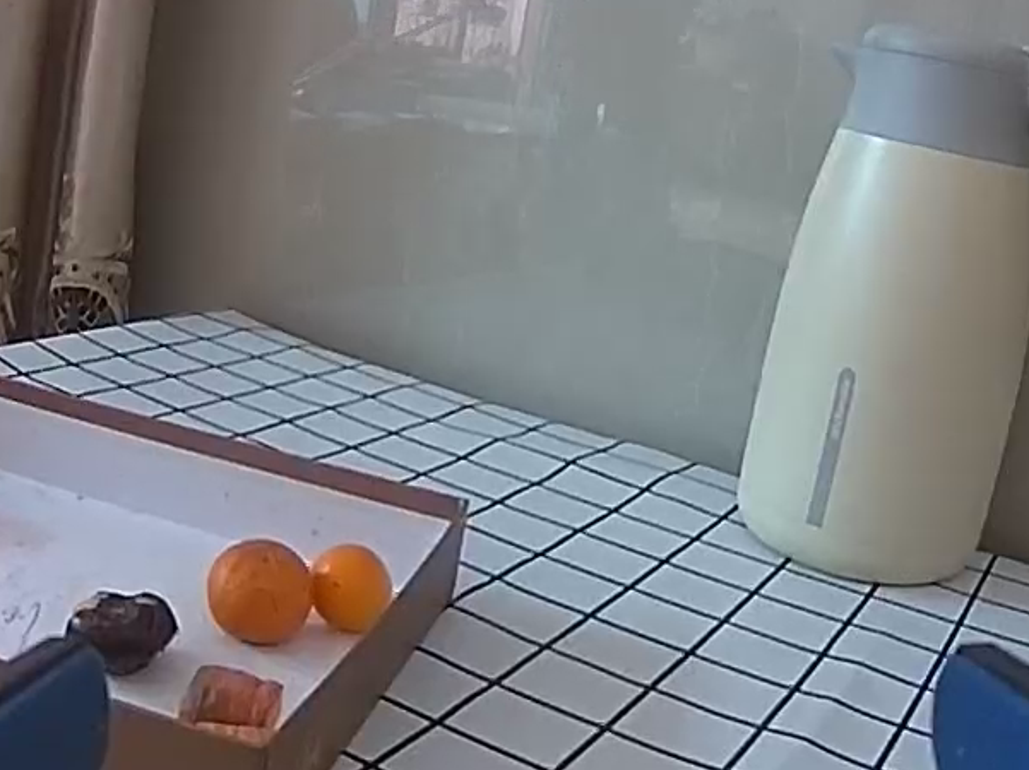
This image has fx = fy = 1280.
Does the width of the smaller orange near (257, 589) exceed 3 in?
no
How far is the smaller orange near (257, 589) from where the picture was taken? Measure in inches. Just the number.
17.9
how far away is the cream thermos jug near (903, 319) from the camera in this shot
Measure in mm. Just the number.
590
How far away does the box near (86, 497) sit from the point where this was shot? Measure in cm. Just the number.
56.0
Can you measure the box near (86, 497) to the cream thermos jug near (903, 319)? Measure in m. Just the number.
0.391
